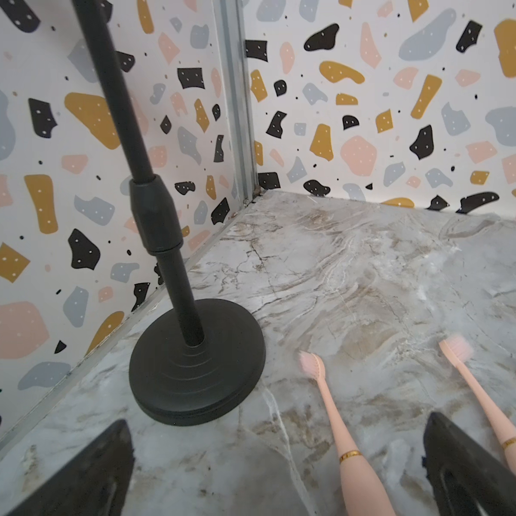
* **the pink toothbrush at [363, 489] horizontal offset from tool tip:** right: 5 centimetres
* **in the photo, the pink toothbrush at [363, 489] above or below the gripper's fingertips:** below
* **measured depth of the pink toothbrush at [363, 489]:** 16 centimetres
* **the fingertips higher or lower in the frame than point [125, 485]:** higher
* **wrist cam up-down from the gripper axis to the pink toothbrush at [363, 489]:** down: 8 centimetres
